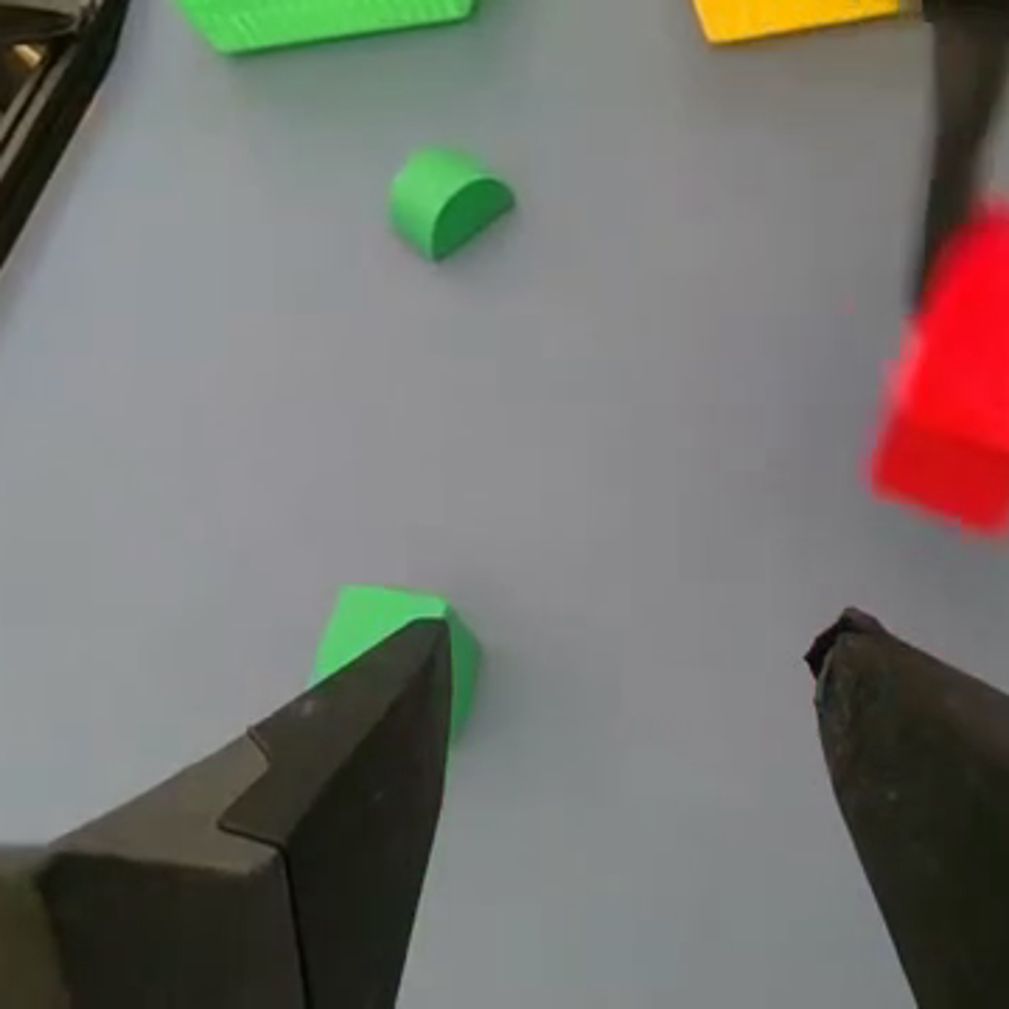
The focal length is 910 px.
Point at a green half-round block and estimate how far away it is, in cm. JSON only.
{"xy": [449, 197], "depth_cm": 30.9}
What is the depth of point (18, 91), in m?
0.458
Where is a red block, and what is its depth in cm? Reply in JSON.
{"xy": [993, 368], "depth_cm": 15.8}
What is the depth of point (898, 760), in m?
0.085
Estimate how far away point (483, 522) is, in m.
0.265
